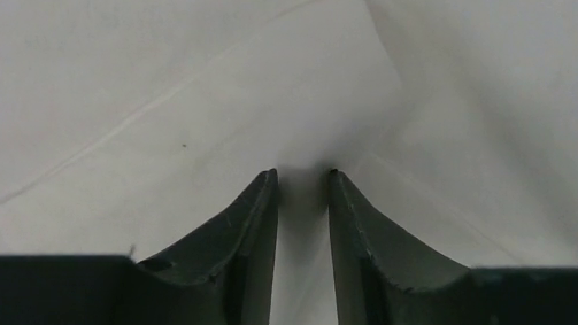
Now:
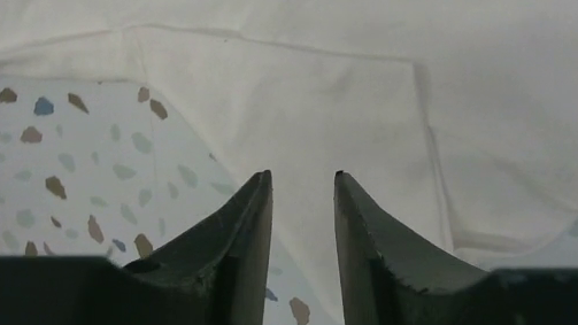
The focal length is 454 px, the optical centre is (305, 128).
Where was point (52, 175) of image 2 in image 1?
out of view
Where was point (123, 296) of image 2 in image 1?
on the gripper
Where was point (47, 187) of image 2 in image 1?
out of view
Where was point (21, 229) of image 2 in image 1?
out of view
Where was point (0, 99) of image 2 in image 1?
out of view
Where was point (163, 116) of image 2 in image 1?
out of view
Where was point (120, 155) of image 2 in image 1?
out of view
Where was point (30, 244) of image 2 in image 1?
out of view
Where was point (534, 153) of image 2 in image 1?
out of view
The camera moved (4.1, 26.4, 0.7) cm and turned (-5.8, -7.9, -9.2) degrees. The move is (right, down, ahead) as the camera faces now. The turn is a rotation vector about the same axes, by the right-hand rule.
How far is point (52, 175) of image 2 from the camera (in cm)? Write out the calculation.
Same point in image 1: out of view, so can't triangulate
Estimated depth ≈ 30.9 cm
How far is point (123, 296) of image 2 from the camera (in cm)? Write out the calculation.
Same point in image 1: it moves with the camera, so can't triangulate
Estimated depth ≈ 3.9 cm
